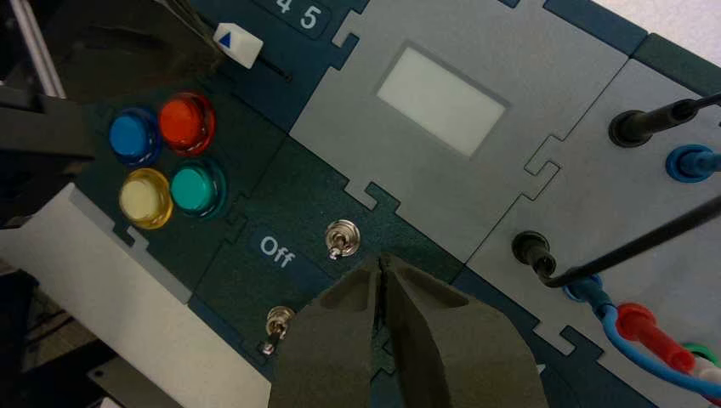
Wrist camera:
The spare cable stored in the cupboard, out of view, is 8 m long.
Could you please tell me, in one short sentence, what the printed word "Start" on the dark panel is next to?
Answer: The printed word is actually "Off" rather than "Start", and it is next to a metal toggle switch.
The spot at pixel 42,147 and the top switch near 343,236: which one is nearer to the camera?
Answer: The spot at pixel 42,147
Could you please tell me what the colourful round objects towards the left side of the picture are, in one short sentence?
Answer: They are four round push buttons.
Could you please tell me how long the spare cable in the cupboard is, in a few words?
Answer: It is 8 m long.
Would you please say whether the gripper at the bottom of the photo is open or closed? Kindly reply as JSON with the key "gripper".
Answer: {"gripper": "closed"}
